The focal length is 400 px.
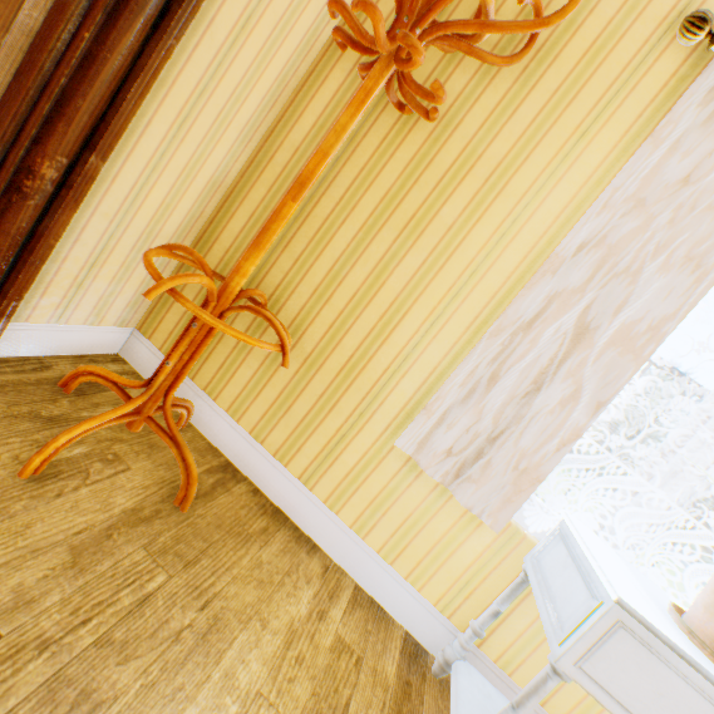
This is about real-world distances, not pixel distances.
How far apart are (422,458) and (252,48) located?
1.75 meters

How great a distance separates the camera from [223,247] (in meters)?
1.96

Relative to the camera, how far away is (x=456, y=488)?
5.33 feet

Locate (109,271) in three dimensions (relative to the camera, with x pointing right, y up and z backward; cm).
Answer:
(-105, 37, -172)

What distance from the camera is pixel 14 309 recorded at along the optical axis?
1413 mm

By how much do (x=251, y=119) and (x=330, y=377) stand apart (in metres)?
1.20

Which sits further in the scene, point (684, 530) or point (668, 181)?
point (684, 530)

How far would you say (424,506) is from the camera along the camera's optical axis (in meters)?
1.76

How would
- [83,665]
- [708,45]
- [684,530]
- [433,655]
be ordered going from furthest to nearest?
[684,530] → [433,655] → [708,45] → [83,665]

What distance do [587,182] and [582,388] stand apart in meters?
0.82

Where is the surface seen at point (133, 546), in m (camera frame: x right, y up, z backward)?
(-0.70, -0.59, -1.30)

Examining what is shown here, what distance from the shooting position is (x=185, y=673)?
1099 mm

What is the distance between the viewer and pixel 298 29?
5.34 ft

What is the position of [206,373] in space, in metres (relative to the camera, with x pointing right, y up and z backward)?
(-0.74, -0.08, -2.00)

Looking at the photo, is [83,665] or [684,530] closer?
[83,665]

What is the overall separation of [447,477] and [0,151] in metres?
1.83

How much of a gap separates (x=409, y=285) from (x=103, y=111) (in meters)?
1.22

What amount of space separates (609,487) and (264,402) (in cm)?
7222

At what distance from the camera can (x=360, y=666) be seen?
148cm

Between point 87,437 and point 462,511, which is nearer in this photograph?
point 87,437

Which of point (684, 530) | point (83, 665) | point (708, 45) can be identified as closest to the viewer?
point (83, 665)

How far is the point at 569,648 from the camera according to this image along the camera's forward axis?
3.46 feet

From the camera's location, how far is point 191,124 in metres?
1.55
